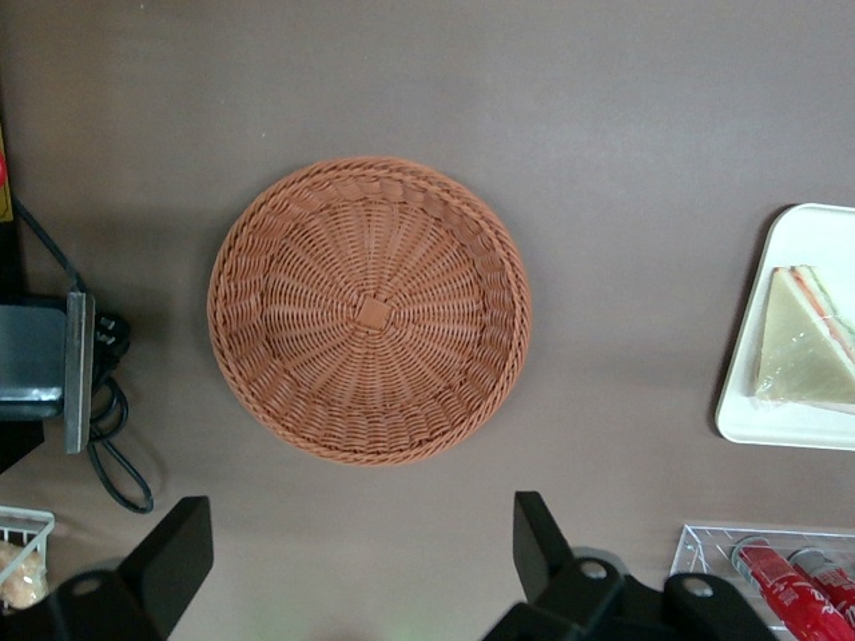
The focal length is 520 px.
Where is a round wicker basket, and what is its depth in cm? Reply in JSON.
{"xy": [369, 309], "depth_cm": 50.7}
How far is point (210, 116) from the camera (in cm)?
46.5
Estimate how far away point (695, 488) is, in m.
0.61
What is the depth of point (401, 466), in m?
0.58
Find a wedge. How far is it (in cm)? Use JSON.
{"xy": [804, 342], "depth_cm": 50.6}
